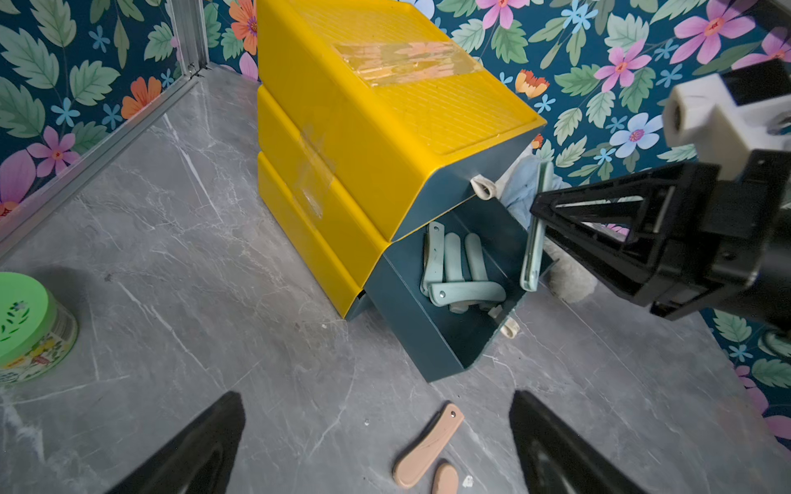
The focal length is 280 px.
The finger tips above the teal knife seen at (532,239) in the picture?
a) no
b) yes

a

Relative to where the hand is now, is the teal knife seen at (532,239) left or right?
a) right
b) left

a

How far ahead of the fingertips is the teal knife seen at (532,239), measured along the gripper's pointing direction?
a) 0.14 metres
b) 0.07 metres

a

